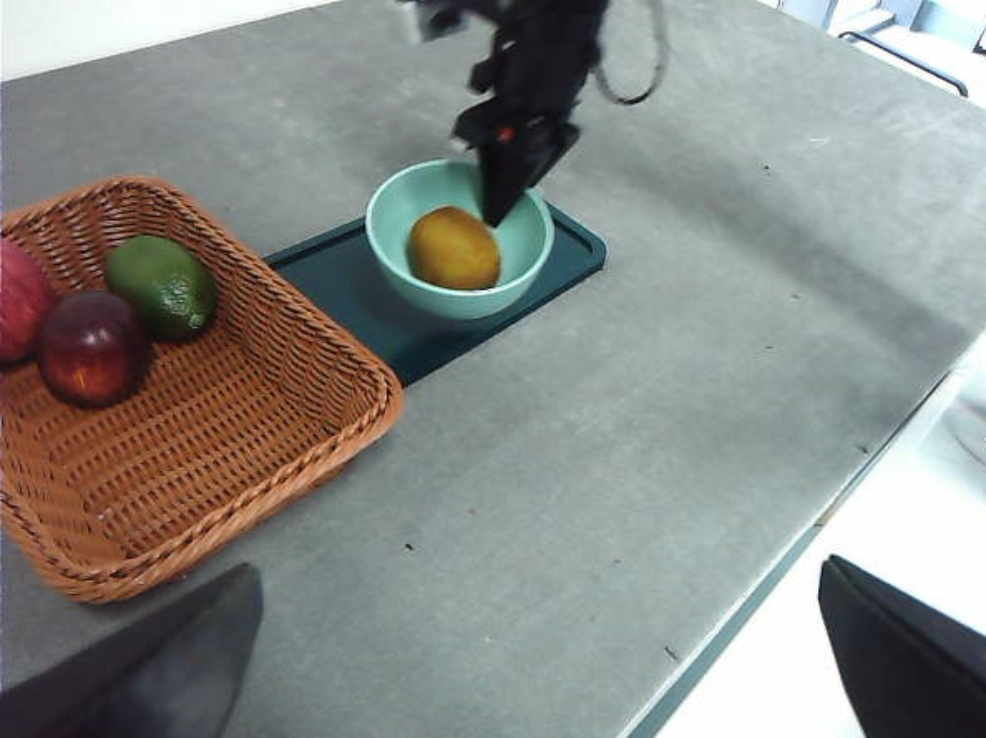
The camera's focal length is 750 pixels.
**Along the approach direction, how far is the yellowish fruit located at (452,247) past the fingertips (centimeters)? Return JSON.**
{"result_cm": 43}

**If you want to line up with the yellowish fruit located at (452,247), is it a left or a right move? Return JSON.**
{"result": "left"}

